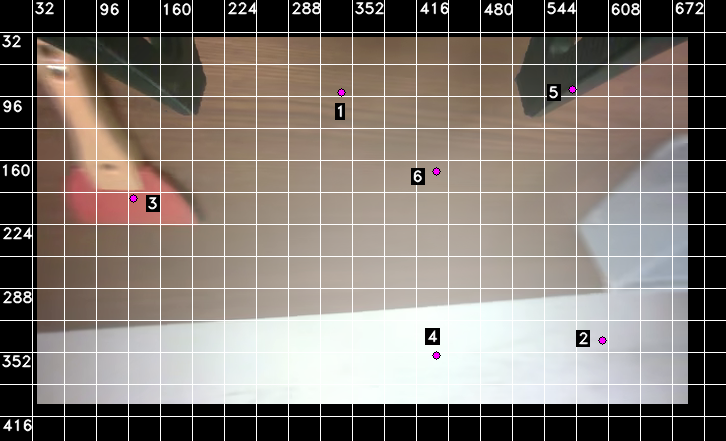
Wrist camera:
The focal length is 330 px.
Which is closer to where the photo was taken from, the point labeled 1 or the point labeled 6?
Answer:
point labeled 1
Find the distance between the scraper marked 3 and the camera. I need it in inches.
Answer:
11.1
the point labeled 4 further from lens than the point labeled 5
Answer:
yep
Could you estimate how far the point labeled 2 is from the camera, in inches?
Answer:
25.2
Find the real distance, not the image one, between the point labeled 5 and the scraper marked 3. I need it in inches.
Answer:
12.8
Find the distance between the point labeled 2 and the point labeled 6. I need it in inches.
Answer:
22.7
